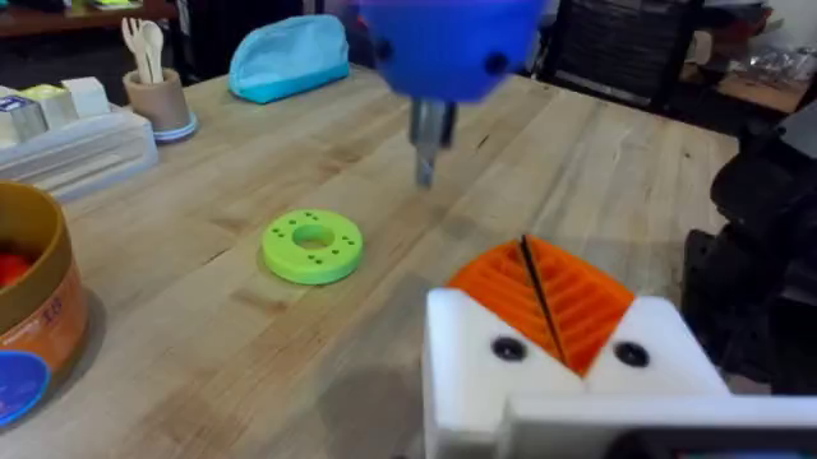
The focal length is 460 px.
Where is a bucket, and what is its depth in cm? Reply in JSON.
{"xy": [46, 287], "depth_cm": 25.5}
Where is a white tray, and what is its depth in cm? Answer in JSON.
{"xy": [70, 134], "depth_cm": 44.9}
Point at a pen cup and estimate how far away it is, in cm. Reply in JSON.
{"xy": [161, 98], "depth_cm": 52.6}
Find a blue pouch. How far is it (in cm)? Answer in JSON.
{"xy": [287, 58], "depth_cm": 69.1}
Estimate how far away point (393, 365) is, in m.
0.341
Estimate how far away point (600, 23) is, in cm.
151.7
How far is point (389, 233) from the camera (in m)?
0.468
